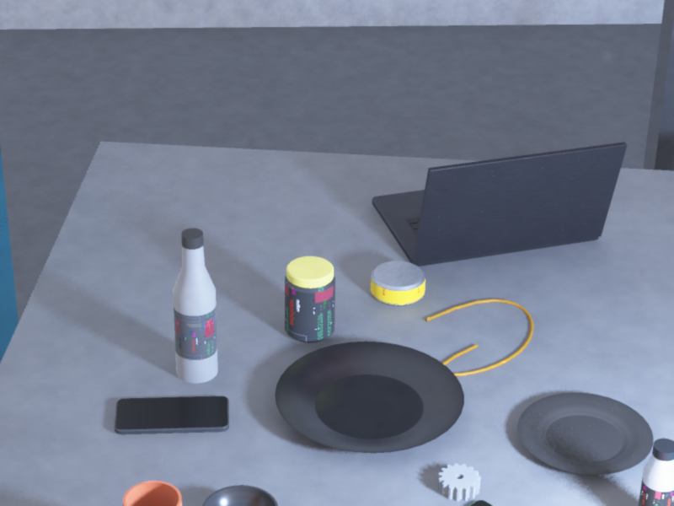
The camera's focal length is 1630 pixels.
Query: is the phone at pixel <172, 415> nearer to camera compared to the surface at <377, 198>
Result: yes
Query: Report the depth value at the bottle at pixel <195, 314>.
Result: about 228 cm
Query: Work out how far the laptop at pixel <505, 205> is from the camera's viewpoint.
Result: about 257 cm
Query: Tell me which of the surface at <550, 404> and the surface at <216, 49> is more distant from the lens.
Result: the surface at <216, 49>
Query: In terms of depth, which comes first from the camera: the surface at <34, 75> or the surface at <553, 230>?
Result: the surface at <553, 230>
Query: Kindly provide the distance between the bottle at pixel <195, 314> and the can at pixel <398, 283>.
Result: about 38 cm
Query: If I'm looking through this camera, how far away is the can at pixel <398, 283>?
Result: about 251 cm
